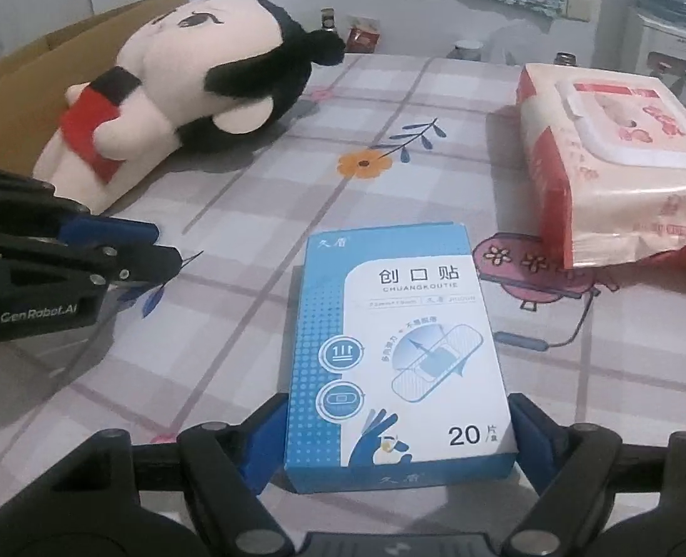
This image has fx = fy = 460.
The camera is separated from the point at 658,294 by 204 millimeters.
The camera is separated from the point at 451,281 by 163 millimeters.
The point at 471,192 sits 276 millimeters from the camera.
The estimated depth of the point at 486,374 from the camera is 135 millimeters.
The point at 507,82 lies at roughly 386 millimeters from the camera.
